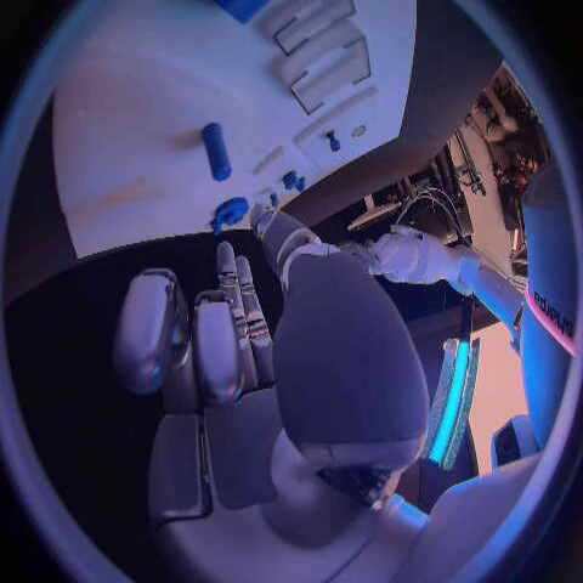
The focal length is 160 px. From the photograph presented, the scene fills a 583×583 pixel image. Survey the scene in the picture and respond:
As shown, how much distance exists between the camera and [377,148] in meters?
0.243

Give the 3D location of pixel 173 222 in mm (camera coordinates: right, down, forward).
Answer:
(-170, -80, 199)

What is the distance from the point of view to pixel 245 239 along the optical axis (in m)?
0.390

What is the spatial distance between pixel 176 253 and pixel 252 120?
0.222 m

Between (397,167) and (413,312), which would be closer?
(397,167)

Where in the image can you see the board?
(159, 134)

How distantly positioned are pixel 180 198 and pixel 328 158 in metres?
0.228

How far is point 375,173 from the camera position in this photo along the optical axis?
1.223 ft

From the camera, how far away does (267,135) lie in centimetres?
14.4

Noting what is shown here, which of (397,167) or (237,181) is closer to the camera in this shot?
(237,181)

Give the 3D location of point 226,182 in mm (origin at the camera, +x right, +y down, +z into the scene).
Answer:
(-80, -113, 188)

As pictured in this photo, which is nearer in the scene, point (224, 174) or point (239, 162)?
point (224, 174)

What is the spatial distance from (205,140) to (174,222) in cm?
14.7

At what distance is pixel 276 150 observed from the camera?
0.562ft

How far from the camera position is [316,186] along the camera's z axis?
1.108 feet

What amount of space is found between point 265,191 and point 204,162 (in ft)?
0.445

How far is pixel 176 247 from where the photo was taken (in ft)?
0.810

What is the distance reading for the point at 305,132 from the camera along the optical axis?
0.158m
